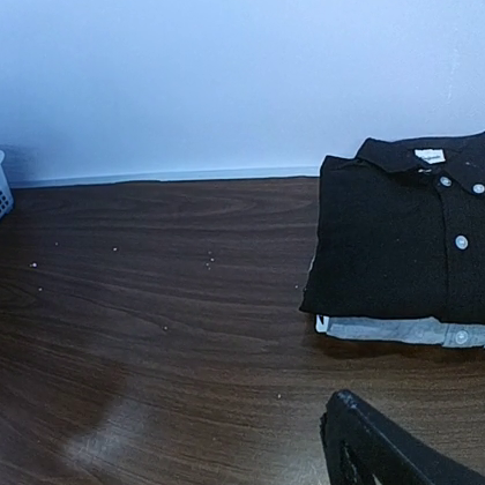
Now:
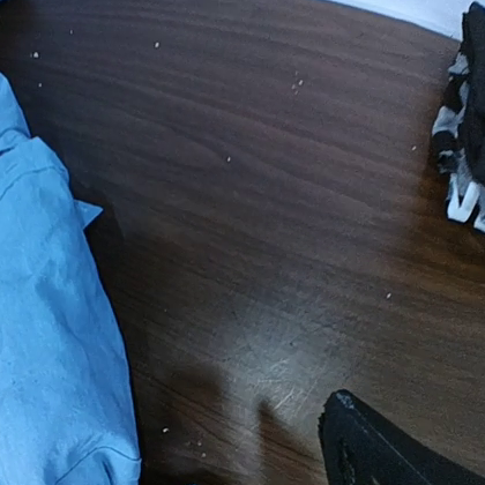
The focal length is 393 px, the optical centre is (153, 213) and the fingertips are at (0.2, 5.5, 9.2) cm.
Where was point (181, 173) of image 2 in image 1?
[136, 342]
